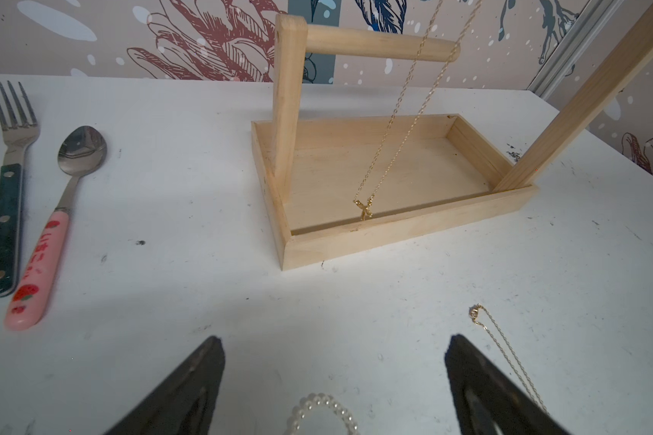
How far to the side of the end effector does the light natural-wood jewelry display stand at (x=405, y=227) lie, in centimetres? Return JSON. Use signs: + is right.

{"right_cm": 6.7}

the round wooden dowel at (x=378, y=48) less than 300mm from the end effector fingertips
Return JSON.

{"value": true}

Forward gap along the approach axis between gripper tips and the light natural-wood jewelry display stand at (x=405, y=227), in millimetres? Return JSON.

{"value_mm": 140}

